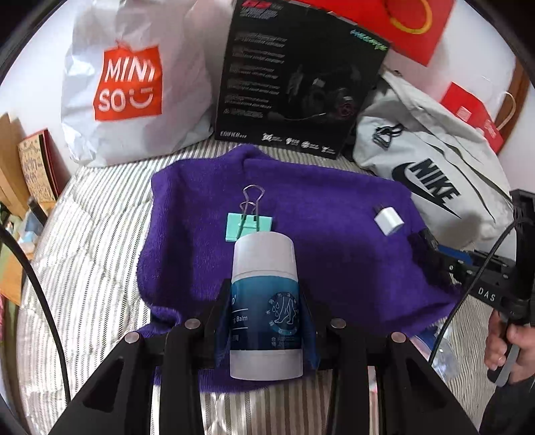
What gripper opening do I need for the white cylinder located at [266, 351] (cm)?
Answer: 3 cm
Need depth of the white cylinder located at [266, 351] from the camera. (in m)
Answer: 0.07 m
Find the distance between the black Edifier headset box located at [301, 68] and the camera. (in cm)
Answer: 20 cm
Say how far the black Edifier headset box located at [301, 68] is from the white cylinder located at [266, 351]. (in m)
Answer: 0.29 m
